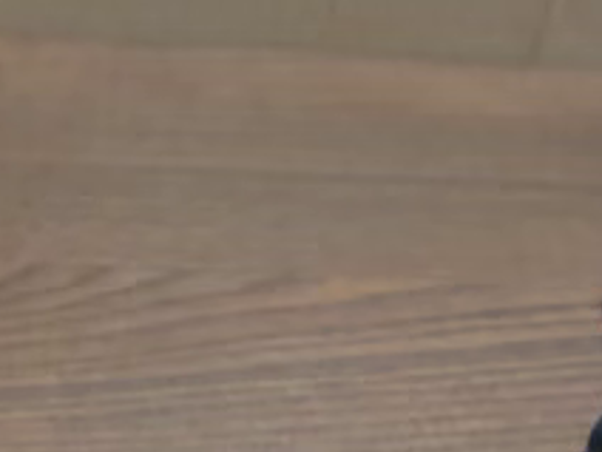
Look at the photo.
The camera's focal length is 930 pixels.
(1) How far is the spot at (61,180) located from the spot at (237,334), in cm?
Solution: approx. 13.5 cm
(2) Estimate the true distance between the spot at (100,291) and the spot at (248,137). (Unit: cm)
Solution: approx. 16.1 cm
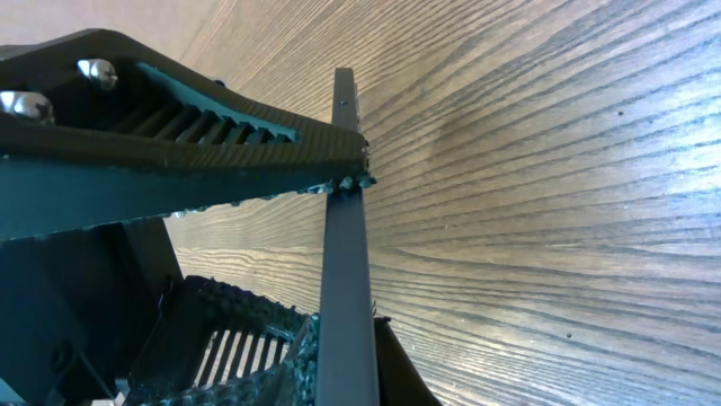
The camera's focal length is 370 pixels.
(3) How far is the spot at (192,356) located from the spot at (323,40), in cm?
Solution: approx. 28.1 cm
(4) Estimate the true distance between the spot at (631,54) and the spot at (673,112). (Unit: cm)
Solution: approx. 3.0 cm
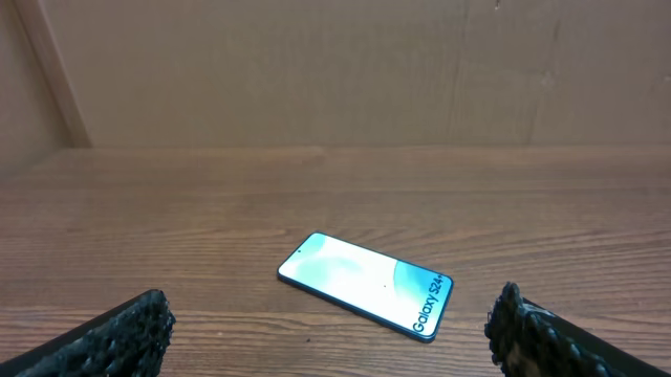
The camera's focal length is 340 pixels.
(5) How far is the spot at (218,248) located from the spot at (62,304), in cm?
Solution: approx. 14.6 cm
(6) Estimate the true distance between the spot at (572,274) and the spot at (35,198). (Unit: cm)
Solution: approx. 69.0 cm
